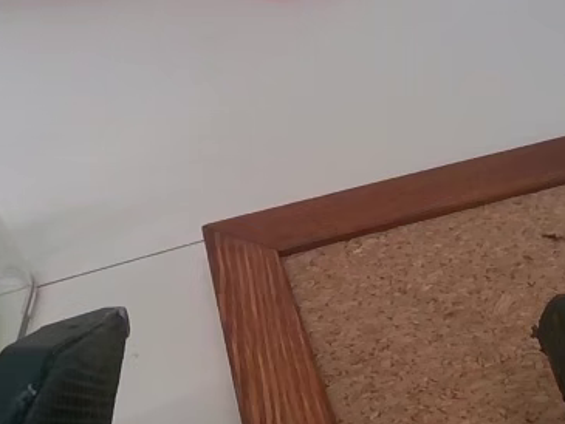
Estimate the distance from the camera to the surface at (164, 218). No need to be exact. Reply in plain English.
That's 8 inches.

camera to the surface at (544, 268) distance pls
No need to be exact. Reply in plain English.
About 6 inches from the camera.

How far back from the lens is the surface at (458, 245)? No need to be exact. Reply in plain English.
Looks like 6 inches.

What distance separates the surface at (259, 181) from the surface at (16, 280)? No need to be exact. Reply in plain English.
Roughly 3 inches.

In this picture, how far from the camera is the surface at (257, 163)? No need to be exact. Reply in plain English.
That's 9 inches.

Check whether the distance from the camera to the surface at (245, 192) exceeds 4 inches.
Yes.

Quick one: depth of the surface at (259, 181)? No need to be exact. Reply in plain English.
8 inches.

